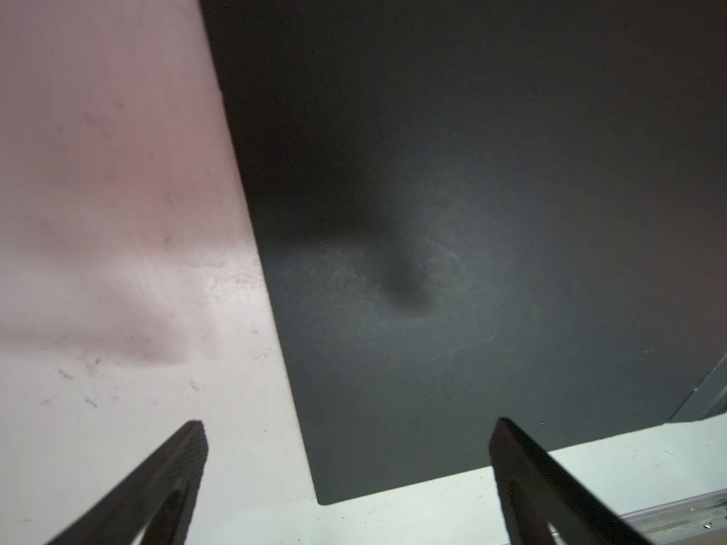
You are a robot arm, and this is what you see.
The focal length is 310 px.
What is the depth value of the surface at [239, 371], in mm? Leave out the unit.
111
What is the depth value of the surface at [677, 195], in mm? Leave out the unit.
114
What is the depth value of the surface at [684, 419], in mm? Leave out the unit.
225
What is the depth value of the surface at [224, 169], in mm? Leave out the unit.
75
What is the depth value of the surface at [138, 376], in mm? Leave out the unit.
102
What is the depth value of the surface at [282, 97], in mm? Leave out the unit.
70
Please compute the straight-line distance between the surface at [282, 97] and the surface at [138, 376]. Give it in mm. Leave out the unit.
100
